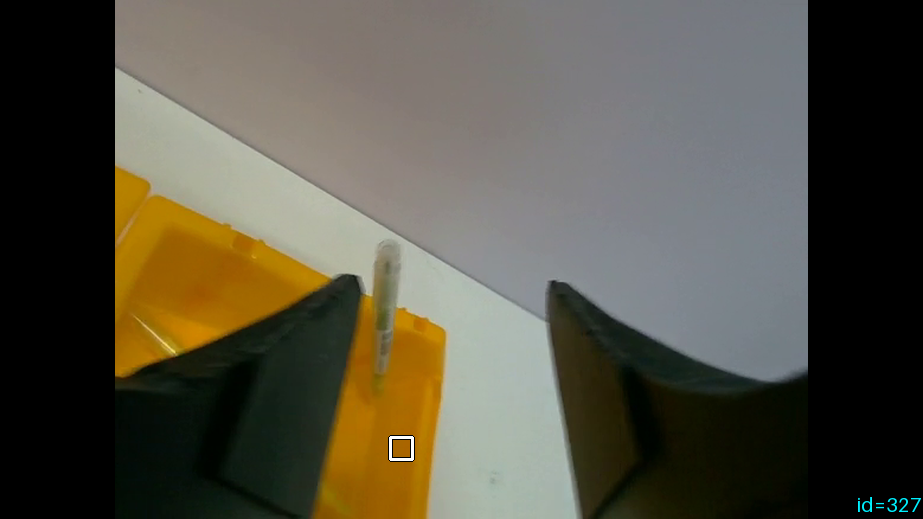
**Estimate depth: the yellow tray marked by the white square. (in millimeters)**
246 mm

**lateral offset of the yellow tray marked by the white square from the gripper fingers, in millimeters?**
left by 30 mm

